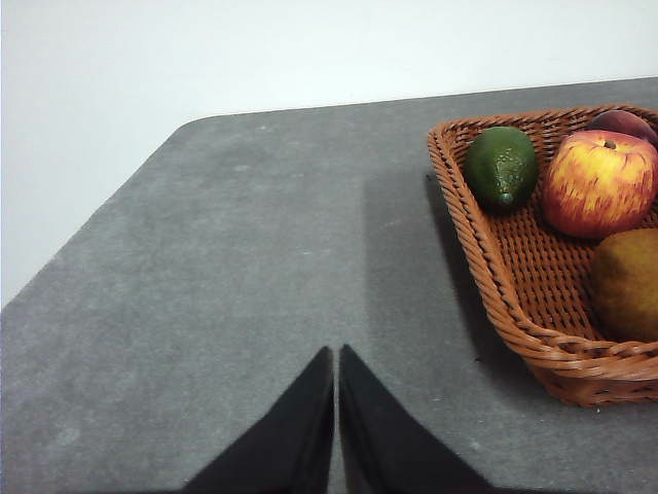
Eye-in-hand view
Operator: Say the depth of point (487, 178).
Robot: ~35.2 centimeters
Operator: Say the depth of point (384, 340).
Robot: ~28.6 centimeters
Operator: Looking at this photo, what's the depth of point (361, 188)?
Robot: ~46.3 centimeters
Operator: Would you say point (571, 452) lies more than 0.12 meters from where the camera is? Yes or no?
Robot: yes
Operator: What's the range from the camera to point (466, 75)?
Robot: ~67.8 centimeters
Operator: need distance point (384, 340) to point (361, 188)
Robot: ~21.1 centimeters
